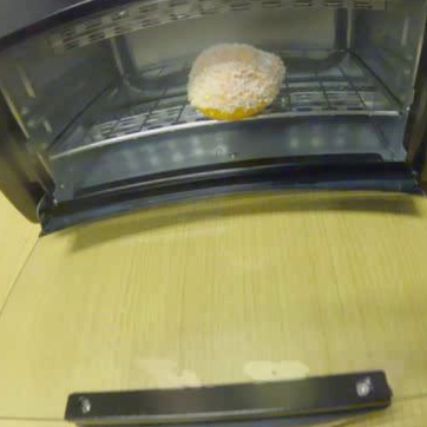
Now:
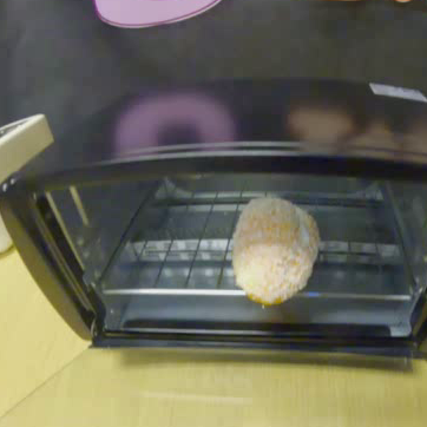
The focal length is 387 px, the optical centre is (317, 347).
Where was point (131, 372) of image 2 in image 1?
[89, 255]
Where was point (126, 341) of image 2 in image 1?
[79, 215]
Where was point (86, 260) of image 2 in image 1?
[31, 129]
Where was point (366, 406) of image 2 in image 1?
[368, 247]
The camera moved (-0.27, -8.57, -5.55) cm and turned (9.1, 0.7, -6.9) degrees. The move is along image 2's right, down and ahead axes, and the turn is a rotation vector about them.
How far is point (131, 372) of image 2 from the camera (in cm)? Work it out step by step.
Same point in image 1: (89, 255)
Lens distortion: too large to triangulate
Depth by eye ≈ 30.9 cm
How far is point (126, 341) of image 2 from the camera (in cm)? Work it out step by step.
Same point in image 1: (79, 215)
Lens distortion: too large to triangulate
Depth by eye ≈ 29.0 cm
